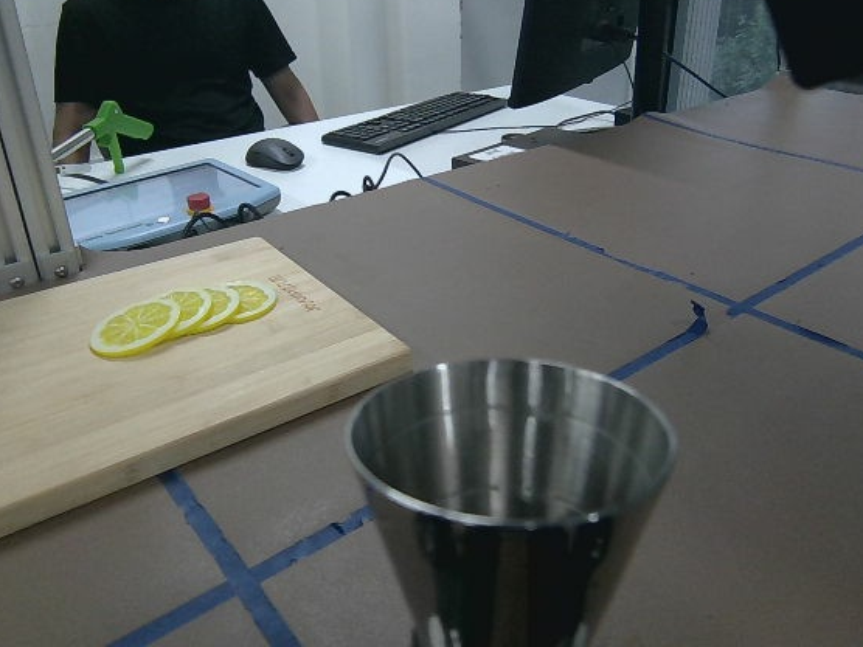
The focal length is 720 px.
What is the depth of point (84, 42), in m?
1.580
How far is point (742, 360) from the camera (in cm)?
47.2
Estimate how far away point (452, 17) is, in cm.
240.3
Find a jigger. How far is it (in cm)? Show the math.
Pixel: (525, 546)
Opposite edges: (370, 503), (652, 503)
Apparent span = 652 - 370 = 282 px
Actual span ~ 6.9 cm
Depth = focal length * actual span / apparent span = 720 * 6.9 / 282 = 17.6 cm
